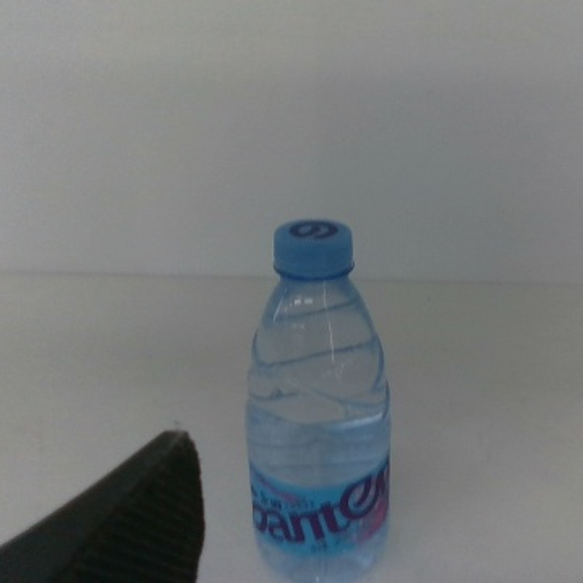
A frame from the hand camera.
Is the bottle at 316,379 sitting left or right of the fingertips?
Left.
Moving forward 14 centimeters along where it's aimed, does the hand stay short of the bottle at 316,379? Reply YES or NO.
YES.
